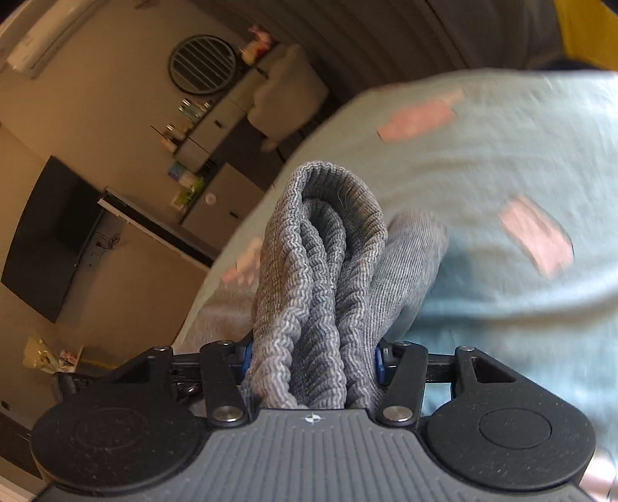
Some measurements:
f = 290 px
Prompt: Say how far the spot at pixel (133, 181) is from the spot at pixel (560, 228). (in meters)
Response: 1.842 m.

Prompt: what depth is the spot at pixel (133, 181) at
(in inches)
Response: 56.1 in.

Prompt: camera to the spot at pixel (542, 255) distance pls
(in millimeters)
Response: 164 mm.

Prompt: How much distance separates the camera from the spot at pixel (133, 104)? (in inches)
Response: 50.4 in.

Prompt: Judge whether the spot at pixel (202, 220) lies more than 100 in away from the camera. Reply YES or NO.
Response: NO.

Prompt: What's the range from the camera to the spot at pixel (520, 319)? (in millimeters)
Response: 158 mm.

